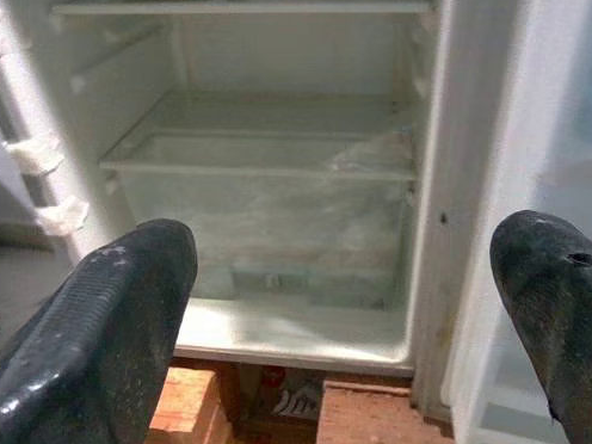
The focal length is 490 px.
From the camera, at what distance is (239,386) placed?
0.787 metres

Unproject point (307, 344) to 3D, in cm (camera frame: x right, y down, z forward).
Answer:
(1.6, 16.1, 64.0)

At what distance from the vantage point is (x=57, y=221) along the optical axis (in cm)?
55.0

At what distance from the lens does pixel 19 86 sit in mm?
487

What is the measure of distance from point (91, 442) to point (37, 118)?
52.5 cm

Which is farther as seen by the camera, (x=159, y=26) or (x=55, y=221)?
(x=159, y=26)

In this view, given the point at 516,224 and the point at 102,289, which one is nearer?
the point at 102,289

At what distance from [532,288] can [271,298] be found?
63.1 cm

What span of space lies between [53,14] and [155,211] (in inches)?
9.66

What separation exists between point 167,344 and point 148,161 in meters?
0.543

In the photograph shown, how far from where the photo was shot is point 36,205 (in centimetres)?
54.0

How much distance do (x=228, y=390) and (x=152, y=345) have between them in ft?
2.318

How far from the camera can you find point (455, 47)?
13.08 inches

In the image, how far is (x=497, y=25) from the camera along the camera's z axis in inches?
11.54

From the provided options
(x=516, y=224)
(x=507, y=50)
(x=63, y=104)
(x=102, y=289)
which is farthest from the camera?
(x=63, y=104)

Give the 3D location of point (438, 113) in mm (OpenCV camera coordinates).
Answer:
(114, -86, 379)

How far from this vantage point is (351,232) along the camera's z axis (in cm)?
60.2

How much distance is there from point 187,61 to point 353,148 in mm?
379

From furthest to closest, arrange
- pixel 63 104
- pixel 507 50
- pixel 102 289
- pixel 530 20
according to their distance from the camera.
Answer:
1. pixel 63 104
2. pixel 507 50
3. pixel 530 20
4. pixel 102 289

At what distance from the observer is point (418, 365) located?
532 mm

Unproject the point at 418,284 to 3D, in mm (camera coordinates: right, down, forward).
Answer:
(129, 66, 505)

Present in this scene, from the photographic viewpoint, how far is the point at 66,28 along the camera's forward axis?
1.765 ft
